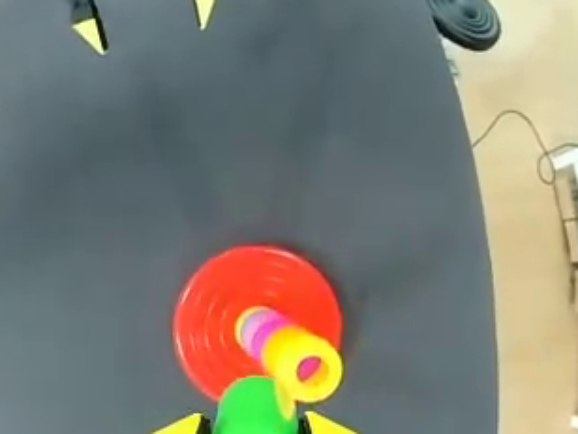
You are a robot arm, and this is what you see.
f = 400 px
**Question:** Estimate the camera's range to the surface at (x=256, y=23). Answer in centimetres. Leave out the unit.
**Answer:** 47.2

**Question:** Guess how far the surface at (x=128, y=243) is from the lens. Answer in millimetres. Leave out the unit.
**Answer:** 396

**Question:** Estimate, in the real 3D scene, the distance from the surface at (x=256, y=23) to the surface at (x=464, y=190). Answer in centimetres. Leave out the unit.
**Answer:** 33.5

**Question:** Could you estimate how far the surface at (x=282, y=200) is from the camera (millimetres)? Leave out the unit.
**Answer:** 428

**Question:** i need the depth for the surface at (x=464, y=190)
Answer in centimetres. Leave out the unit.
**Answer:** 46.3

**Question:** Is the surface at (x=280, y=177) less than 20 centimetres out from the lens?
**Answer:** No

